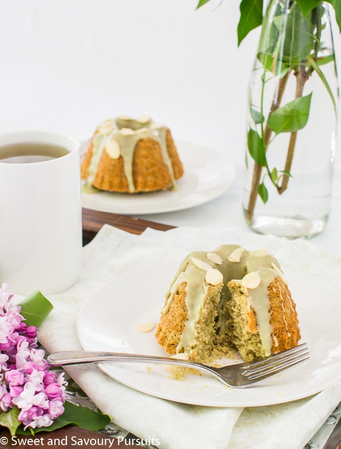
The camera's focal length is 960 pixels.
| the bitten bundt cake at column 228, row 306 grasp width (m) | 0.09 |
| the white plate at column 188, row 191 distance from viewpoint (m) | 0.94 |
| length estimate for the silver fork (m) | 0.18 |
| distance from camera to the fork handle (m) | 0.64 |
